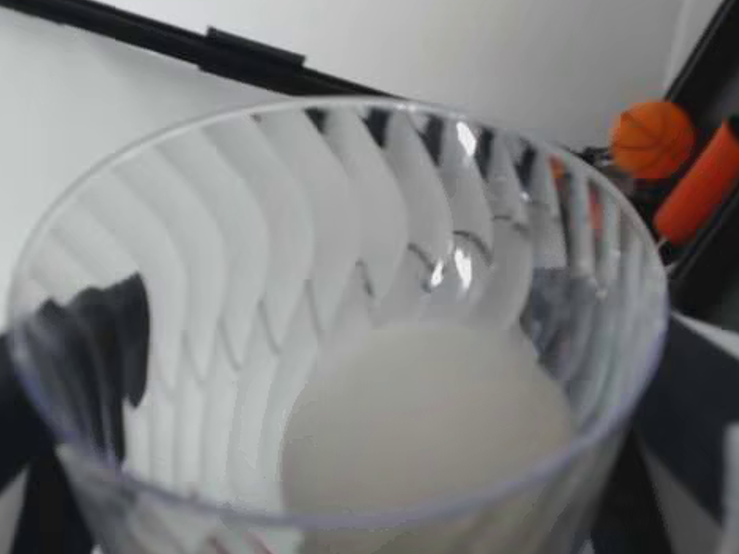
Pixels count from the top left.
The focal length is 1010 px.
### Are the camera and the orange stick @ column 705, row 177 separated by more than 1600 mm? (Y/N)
N

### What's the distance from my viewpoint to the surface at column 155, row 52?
825 mm

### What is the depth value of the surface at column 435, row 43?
861 mm

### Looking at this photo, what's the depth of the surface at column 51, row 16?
807 mm

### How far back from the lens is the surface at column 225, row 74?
825 mm

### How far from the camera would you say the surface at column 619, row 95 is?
899 mm

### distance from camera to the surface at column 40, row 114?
775 mm

